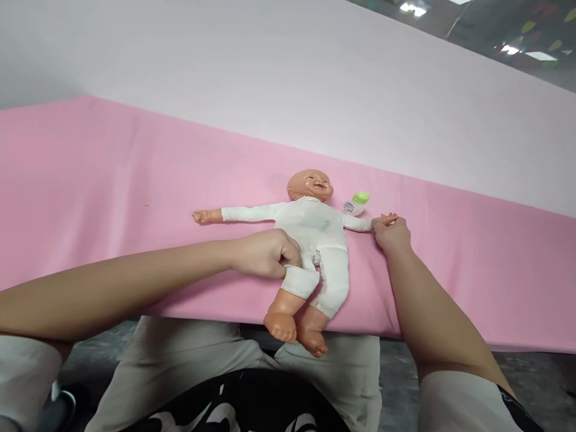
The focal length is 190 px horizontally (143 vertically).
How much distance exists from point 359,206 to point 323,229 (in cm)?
17.9

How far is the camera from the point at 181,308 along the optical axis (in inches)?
12.15

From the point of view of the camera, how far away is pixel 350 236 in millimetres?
464

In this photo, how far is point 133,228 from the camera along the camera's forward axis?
0.41 meters

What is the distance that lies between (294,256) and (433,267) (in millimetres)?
412

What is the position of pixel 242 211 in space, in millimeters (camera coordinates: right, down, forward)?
(-96, -12, 430)

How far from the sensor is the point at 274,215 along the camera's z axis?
440mm

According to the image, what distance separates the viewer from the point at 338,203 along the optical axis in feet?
1.89

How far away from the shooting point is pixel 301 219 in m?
0.40

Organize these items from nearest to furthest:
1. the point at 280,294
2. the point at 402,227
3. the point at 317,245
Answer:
1. the point at 280,294
2. the point at 317,245
3. the point at 402,227

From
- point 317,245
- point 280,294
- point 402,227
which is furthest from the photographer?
point 402,227

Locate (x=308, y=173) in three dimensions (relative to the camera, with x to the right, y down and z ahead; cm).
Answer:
(5.6, -14.4, 47.7)

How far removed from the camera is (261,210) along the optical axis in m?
0.45

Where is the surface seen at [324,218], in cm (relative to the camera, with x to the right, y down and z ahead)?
(8.3, 0.8, 40.5)

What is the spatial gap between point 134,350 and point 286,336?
34.6 centimetres

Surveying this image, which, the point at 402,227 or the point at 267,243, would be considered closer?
the point at 267,243

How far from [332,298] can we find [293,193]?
0.32 metres

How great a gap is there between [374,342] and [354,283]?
0.740 ft

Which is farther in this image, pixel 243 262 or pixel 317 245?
pixel 317 245

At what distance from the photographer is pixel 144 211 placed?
1.436 feet

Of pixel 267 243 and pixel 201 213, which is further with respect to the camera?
pixel 201 213

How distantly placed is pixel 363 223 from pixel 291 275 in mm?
286

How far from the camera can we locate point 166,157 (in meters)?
0.57
